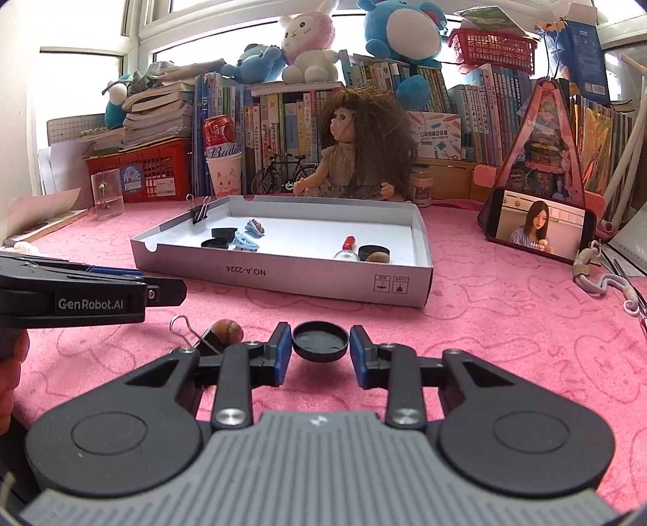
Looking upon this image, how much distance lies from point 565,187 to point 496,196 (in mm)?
116

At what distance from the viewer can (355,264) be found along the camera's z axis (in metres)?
0.23

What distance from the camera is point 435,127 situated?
0.54m

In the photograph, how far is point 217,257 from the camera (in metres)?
0.26

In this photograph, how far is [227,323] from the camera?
7.38 inches

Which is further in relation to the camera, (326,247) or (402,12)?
(402,12)

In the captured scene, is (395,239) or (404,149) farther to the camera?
(404,149)

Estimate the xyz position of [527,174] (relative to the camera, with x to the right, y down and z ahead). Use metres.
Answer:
(0.306, -0.122, 0.355)

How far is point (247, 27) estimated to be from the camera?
0.70 m

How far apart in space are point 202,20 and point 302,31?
406 mm

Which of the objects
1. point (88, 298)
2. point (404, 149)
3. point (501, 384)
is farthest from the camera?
point (404, 149)

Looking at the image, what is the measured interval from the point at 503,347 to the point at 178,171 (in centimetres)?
70.9

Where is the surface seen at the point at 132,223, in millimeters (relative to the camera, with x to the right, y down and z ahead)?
(-352, -65, 487)

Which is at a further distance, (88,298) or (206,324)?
(206,324)

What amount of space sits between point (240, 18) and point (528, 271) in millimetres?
959

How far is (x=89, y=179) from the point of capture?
0.69 meters

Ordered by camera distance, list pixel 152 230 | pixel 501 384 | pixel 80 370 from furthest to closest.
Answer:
pixel 152 230 > pixel 80 370 > pixel 501 384

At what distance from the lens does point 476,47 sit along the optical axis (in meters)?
0.48

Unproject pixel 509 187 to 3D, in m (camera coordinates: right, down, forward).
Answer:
(0.276, -0.102, 0.369)

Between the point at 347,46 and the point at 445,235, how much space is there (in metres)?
0.56

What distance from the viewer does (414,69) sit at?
54.3 cm

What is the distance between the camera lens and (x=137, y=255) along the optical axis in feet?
0.94

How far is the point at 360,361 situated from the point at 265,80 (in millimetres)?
730
